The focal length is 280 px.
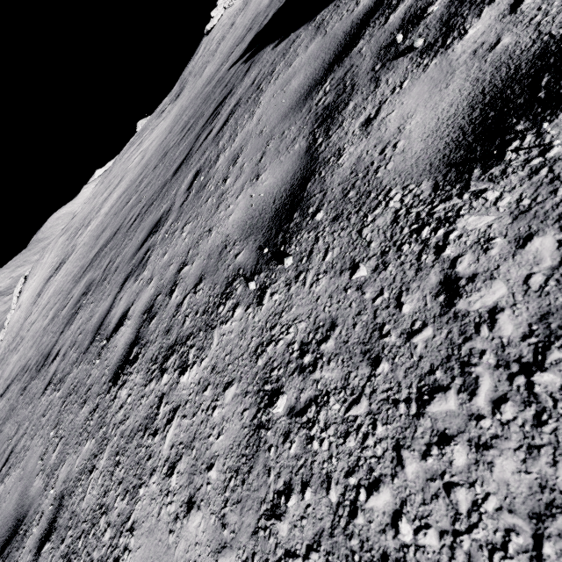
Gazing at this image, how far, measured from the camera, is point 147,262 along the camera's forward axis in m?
4.06

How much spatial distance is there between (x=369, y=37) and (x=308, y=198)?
1.47 m

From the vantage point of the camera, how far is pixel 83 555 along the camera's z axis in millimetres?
1696

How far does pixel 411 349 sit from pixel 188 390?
134 centimetres

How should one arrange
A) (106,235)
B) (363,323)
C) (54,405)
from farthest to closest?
(106,235) → (54,405) → (363,323)

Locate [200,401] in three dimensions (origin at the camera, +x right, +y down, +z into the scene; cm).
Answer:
(-44, 66, 154)

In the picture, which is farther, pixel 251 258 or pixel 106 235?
pixel 106 235

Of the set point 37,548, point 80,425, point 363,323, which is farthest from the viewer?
point 80,425

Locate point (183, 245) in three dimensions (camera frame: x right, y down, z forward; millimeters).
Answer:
(-1098, -399, 3152)

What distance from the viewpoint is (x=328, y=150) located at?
1.77m

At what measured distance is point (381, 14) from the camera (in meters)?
2.12

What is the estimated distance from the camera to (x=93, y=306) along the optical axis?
5.83 meters

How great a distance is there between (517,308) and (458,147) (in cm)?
68

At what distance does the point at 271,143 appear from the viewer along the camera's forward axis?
2574 mm

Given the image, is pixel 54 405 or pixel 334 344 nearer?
pixel 334 344

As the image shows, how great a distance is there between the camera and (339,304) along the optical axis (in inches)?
45.2

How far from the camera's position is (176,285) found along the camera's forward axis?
8.82 ft

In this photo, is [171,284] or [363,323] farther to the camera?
[171,284]

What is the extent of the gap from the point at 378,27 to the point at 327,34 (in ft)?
3.32

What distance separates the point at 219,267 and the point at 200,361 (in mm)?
744

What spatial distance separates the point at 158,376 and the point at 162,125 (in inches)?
1063

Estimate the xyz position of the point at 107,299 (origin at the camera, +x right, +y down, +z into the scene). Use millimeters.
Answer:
(-3110, 339, 5039)

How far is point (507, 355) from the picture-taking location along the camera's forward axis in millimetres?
693
